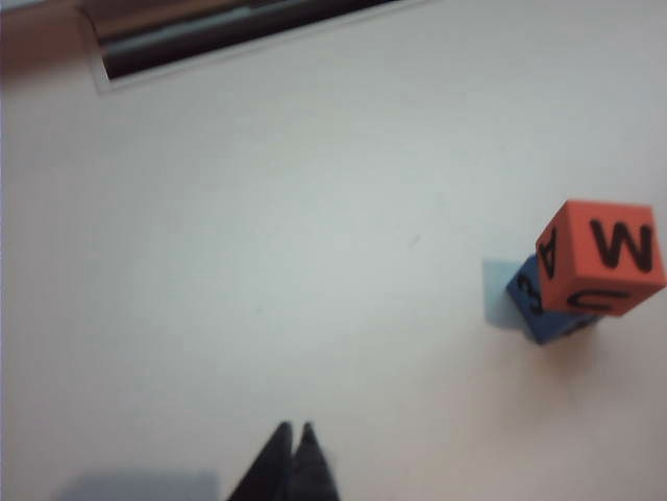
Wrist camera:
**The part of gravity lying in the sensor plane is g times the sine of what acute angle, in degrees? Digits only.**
27

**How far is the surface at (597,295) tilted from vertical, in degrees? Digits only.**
2

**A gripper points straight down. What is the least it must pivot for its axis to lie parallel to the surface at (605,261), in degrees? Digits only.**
89

